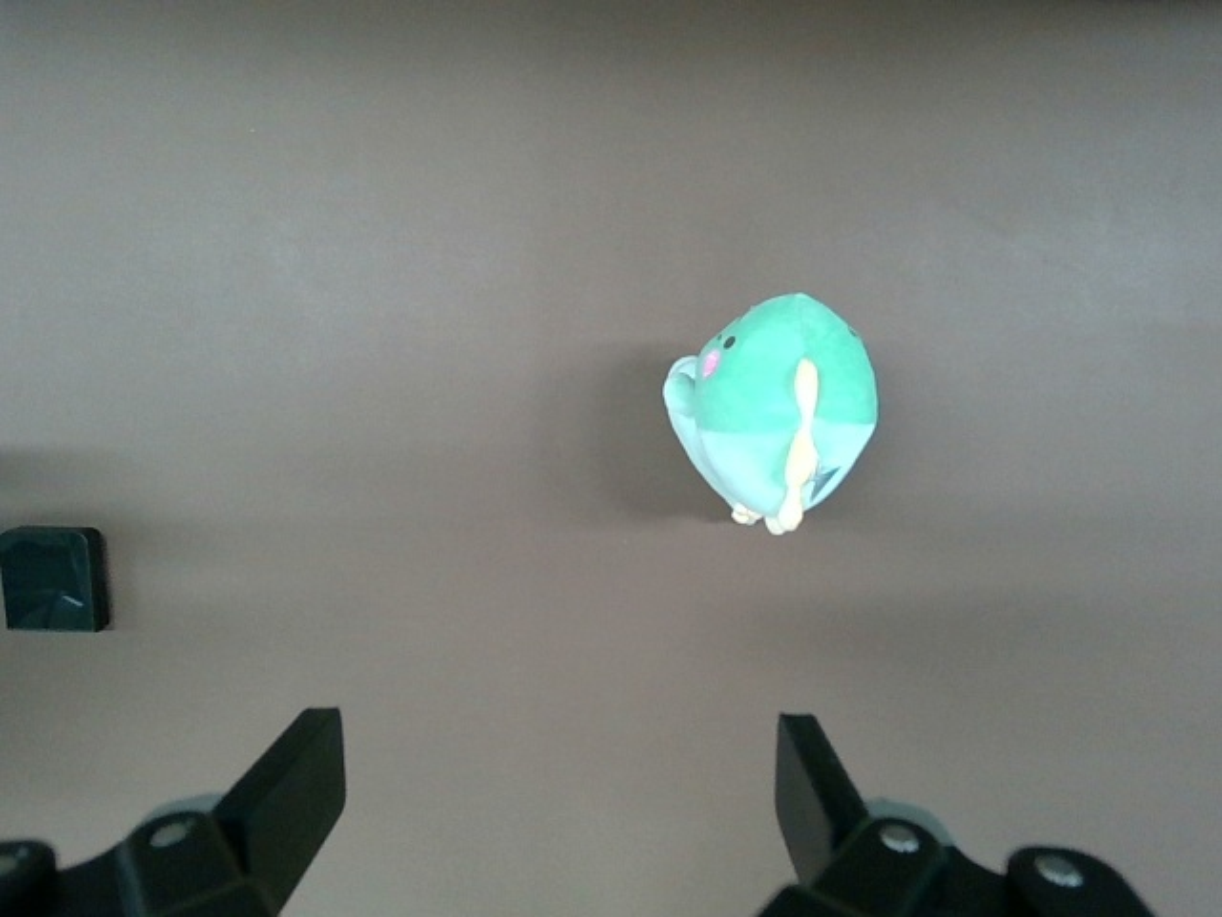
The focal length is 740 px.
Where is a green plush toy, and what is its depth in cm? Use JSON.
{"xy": [774, 405], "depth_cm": 39.0}
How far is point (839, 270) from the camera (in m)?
0.555
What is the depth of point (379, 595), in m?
0.596
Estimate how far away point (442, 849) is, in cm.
62.3
